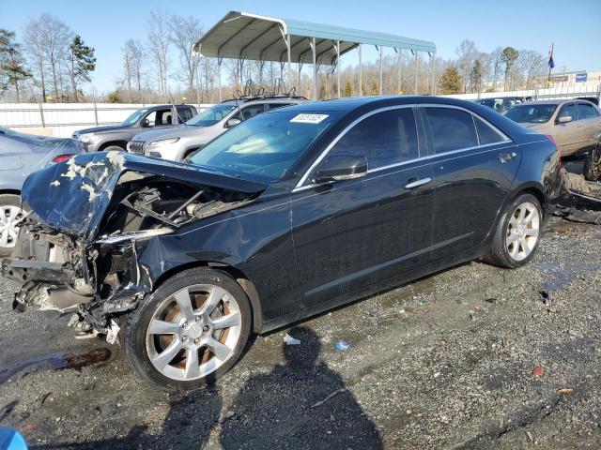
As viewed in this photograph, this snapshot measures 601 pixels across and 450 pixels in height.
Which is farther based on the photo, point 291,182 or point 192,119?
point 192,119

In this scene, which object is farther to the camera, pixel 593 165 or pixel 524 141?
pixel 593 165

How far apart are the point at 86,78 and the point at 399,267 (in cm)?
4974

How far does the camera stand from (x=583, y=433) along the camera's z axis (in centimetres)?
243

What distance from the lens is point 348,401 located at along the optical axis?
9.14 feet

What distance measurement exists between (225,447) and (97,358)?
147 cm

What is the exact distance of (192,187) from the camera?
3461mm

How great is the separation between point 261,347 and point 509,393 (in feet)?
5.66

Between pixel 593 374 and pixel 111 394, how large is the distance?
3.11m

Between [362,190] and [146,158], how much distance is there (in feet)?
5.12

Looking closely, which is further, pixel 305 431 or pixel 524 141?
pixel 524 141

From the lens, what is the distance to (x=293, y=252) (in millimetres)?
3186

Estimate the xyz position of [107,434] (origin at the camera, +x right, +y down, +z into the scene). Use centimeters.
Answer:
(-108, 118, 257)

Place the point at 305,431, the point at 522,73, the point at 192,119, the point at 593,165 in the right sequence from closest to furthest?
the point at 305,431 < the point at 593,165 < the point at 192,119 < the point at 522,73

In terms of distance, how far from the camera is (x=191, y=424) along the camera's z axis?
2.64m

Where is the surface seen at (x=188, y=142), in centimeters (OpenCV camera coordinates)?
(-238, -174, 972)

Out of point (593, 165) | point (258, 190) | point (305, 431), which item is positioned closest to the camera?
point (305, 431)

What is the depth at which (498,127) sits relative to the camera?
4.52m

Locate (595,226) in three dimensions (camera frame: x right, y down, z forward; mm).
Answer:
(4235, 20, 6582)

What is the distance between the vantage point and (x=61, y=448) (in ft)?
8.11

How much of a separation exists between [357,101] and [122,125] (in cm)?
1196

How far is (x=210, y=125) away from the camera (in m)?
10.5

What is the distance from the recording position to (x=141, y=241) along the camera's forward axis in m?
2.82
